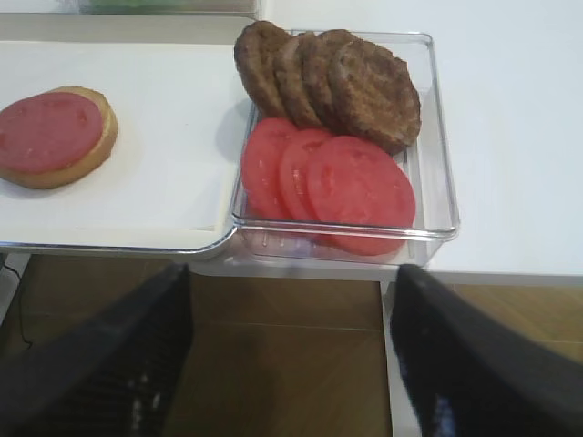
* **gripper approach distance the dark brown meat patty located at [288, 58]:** 23 centimetres.
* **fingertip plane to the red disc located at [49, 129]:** 23 centimetres.
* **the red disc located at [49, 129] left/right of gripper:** Left.
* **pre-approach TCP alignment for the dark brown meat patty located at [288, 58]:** Left 0 centimetres / up 5 centimetres.
